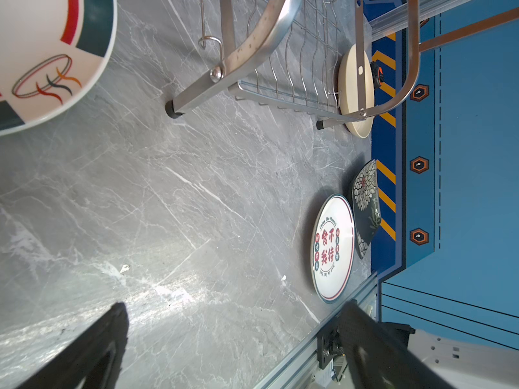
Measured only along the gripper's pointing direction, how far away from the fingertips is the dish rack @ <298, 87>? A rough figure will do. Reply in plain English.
To be level with the dish rack @ <298, 87>, the gripper must still advance 0.35m.
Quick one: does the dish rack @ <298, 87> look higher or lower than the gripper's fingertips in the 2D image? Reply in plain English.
The dish rack @ <298, 87> is higher in the 2D image.
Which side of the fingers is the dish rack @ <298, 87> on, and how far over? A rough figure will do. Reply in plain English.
To line the gripper up with the dish rack @ <298, 87>, it needs to move 0.11m to the right.
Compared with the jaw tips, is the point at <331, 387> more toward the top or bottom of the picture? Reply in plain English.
The point at <331, 387> is nearer the bottom of the picture than the jaw tips.
